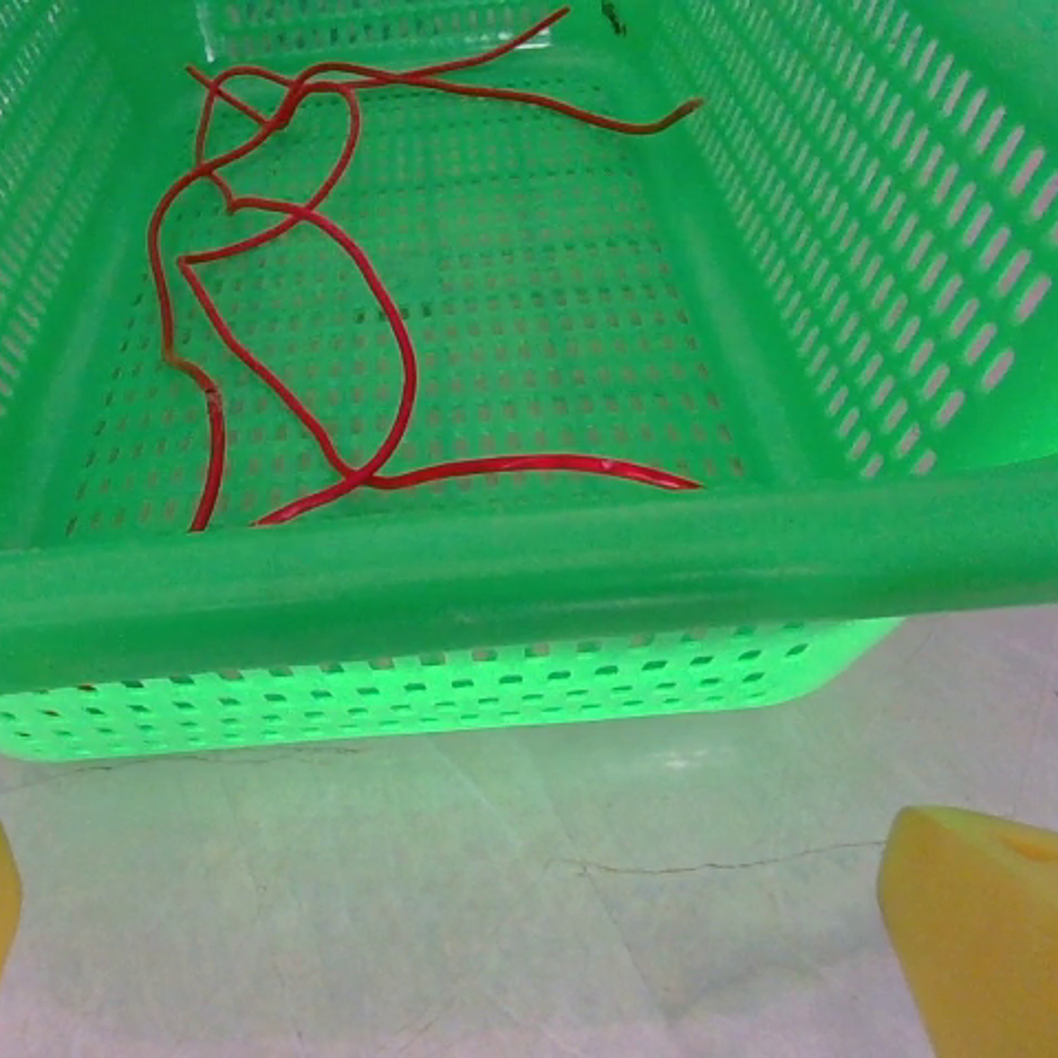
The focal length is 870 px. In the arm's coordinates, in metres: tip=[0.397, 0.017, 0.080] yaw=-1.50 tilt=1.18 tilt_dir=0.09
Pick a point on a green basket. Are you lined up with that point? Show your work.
Green basket: pixel (400, 578)
Spot straight below the gripper: (473, 1013)
Error right in the picture: about -0.003 m
Error up in the picture: about 0.016 m
Picture right, in the arm's axes = (cos(yaw), sin(yaw)) = (cos(-1.50), sin(-1.50)) = (0.071, -0.997)
Picture up, in the arm's axes = (-sin(yaw), cos(yaw)) = (0.997, 0.071)
Move = error right * picture right + error up * picture up = -0.003 * (0.071, -0.997) + 0.016 * (0.997, 0.071) = (0.016, 0.004) m
Goal = tip + move = (0.397, 0.017) + (0.016, 0.004) = (0.413, 0.021) m
Distance to move = sqrt(0.016^2 + 0.004^2) = 0.016 m
Lined up (within 0.02 m)? 0.016 < 0.02, so yes
